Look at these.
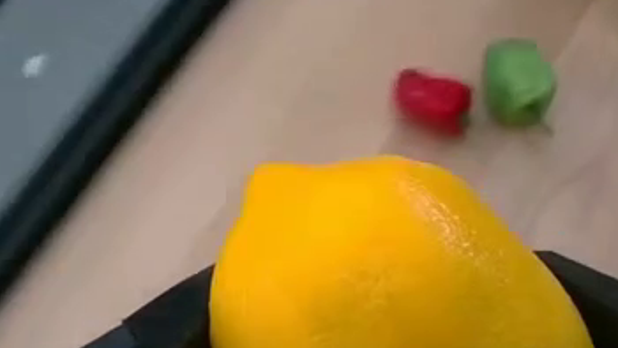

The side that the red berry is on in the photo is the right.
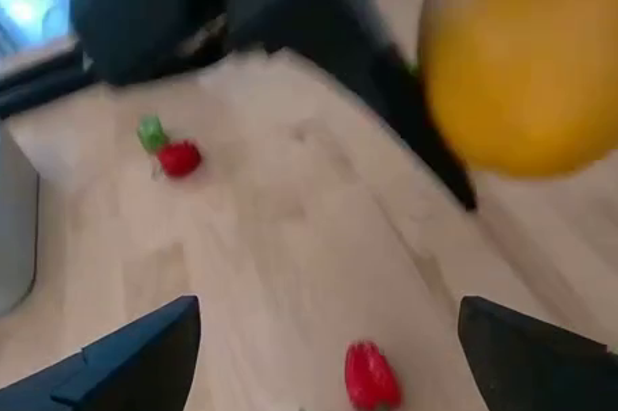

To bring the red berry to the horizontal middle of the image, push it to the right.
